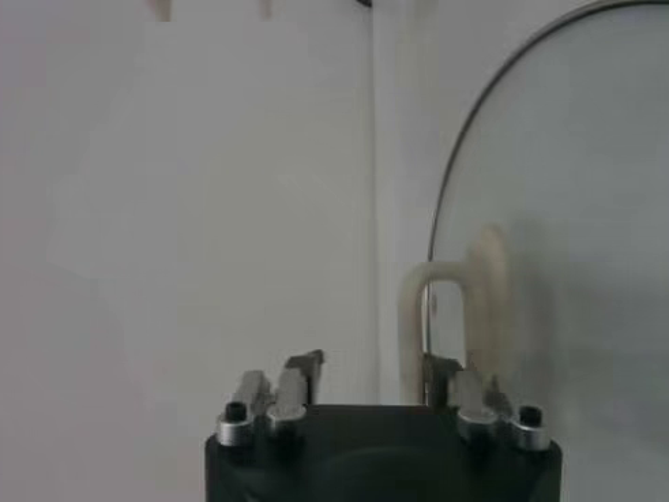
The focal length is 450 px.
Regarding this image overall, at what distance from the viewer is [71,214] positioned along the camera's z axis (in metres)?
0.50

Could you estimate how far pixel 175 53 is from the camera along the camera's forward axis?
20.08 inches

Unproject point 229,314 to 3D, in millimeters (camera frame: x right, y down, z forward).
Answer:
(-118, 72, 513)

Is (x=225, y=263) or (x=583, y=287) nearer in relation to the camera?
(x=583, y=287)

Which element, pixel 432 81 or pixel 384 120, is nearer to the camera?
pixel 432 81

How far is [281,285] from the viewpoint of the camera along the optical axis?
518 mm

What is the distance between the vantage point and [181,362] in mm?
508

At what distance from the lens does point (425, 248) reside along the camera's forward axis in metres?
0.36

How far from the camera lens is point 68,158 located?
50.1 cm

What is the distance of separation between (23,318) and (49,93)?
24.6 centimetres

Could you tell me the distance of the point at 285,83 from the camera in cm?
51.9

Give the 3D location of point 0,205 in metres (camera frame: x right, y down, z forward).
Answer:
(-0.359, -0.049, 0.495)

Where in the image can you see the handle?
(476, 295)

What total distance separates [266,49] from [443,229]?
33.1cm

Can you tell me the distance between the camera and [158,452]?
50.5 cm

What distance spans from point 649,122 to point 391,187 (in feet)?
1.01

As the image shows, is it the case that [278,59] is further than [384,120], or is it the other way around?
[278,59]

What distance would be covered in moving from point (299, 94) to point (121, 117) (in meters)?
0.20
